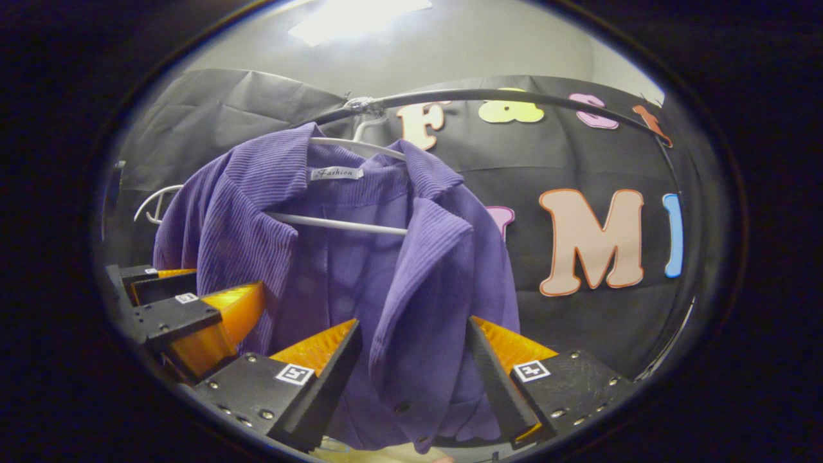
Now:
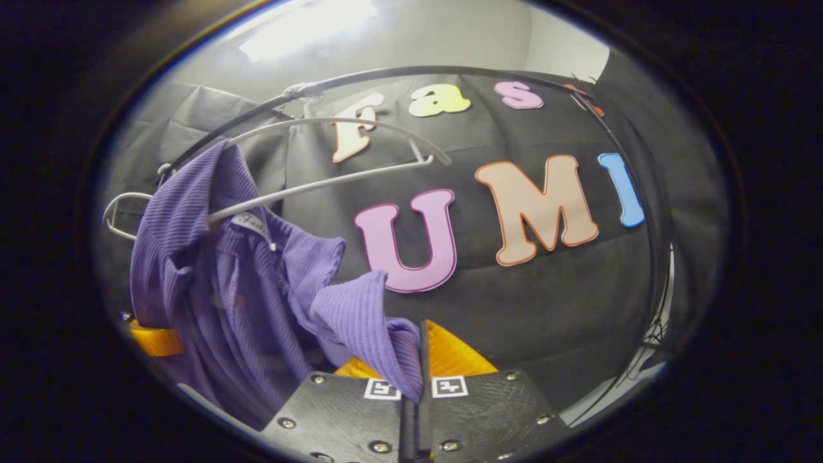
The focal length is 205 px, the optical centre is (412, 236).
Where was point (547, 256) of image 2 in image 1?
[588, 293]
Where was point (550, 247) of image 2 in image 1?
[594, 285]
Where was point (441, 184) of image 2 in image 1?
[504, 201]
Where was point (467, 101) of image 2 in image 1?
[540, 112]
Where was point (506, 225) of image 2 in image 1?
[558, 256]
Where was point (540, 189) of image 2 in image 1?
[601, 224]
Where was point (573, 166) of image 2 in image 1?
[639, 204]
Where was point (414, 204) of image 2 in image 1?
hidden
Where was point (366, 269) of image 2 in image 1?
hidden
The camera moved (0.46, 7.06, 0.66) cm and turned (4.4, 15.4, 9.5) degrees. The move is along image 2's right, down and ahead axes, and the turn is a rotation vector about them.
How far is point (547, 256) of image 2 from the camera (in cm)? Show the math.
In image 1: (588, 293)
Lens distortion: too large to triangulate
Depth ~ 45.7 cm
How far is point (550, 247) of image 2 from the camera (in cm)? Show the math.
In image 1: (594, 285)
Lens distortion: too large to triangulate
Depth ~ 45.3 cm
